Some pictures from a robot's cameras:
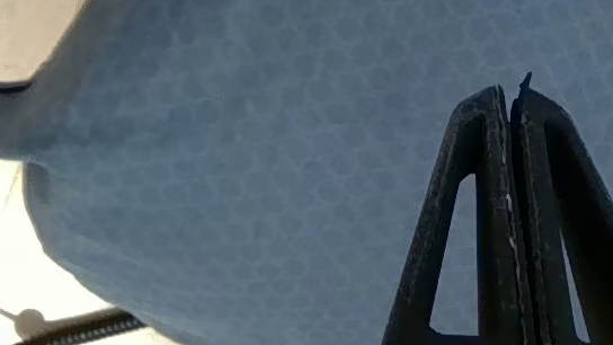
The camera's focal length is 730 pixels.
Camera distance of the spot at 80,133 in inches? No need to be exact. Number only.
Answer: 8
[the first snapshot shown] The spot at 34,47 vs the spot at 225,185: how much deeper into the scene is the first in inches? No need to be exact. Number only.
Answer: 21
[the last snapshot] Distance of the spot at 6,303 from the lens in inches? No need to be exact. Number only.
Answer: 31
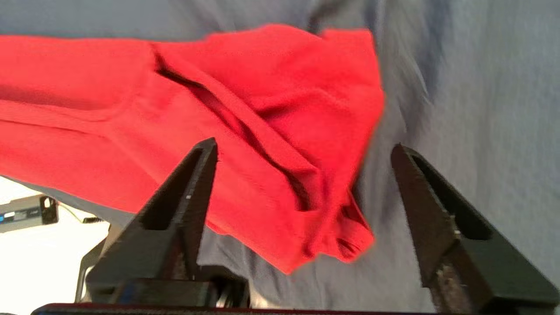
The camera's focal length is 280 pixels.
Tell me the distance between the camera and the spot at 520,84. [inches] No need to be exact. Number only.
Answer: 7
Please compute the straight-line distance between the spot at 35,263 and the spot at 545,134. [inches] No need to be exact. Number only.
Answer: 56
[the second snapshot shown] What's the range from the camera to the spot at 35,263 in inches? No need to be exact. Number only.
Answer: 41
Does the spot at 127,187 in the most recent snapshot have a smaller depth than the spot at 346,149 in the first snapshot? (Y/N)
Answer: N.
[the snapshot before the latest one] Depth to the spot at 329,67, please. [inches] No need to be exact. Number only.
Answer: 8
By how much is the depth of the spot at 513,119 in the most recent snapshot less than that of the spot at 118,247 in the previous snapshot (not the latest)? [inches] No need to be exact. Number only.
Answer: 2
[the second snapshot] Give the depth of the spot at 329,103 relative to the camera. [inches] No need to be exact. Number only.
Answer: 8
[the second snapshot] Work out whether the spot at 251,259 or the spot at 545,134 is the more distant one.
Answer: spot at 251,259
